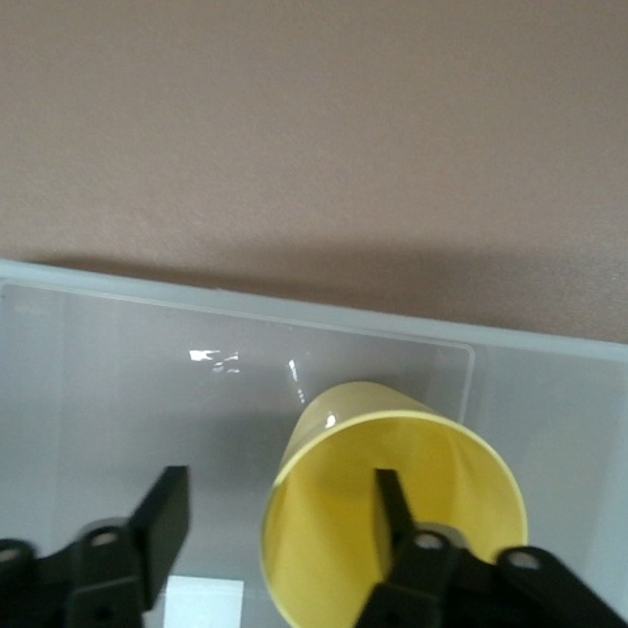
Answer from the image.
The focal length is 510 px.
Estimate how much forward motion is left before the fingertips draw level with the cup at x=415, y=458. 4.9 cm
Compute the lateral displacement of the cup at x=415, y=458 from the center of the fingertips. 5.3 cm to the right
